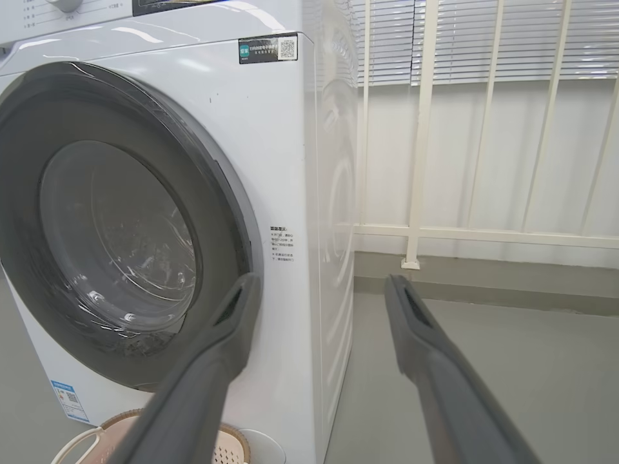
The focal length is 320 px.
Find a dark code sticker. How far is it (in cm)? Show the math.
Position in the image: (268, 48)
Opposite edges: (238, 50), (297, 46)
Span in the image = sqrt((297 - 238)**2 + (50 - 46)**2) = 59 px
Actual span ~ 6.3 cm
Distance from the camera = focal length * actual span / span in the image = 320 * 6.3 / 59 = 34.2 cm
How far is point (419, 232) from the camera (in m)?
1.252
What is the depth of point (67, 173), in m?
0.475
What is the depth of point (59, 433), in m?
0.697
